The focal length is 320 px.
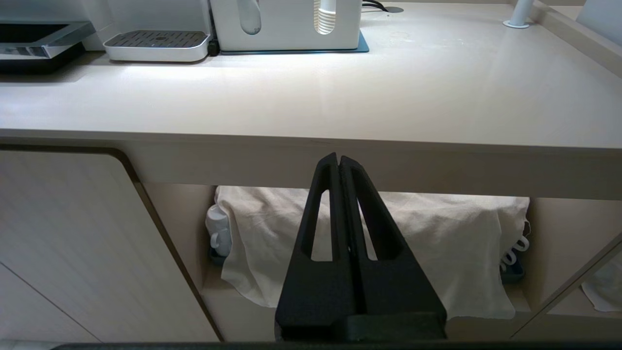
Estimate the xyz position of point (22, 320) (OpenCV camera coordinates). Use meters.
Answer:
(-0.859, 0.418, 0.935)

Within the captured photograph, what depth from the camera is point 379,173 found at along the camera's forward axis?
1.499 ft

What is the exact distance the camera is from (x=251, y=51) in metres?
0.633

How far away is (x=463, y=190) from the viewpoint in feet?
1.552

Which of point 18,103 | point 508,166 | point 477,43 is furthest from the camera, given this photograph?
point 477,43

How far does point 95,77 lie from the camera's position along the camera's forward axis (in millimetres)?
556

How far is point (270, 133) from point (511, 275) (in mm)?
698

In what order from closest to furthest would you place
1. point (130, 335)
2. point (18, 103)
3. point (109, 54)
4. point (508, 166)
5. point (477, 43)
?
1. point (508, 166)
2. point (18, 103)
3. point (109, 54)
4. point (477, 43)
5. point (130, 335)

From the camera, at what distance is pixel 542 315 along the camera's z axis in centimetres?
75.6

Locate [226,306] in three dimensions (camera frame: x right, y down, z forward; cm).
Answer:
(-22.3, 33.1, 82.3)

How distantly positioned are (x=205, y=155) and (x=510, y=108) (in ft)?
1.503

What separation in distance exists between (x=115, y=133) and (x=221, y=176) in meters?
0.153

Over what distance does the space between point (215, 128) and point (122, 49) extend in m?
0.313

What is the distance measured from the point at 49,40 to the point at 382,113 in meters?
0.556

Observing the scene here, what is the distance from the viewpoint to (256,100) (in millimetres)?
491

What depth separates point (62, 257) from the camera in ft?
2.179

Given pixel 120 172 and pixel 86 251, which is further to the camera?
pixel 86 251

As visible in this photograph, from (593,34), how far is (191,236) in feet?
3.051

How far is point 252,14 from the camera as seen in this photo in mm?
585

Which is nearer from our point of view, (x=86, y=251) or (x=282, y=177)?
(x=282, y=177)

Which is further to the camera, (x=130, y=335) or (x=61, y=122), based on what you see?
(x=130, y=335)

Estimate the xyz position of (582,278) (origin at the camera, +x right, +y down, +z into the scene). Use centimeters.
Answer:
(54.7, 20.1, 63.6)

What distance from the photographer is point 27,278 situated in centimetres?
74.1
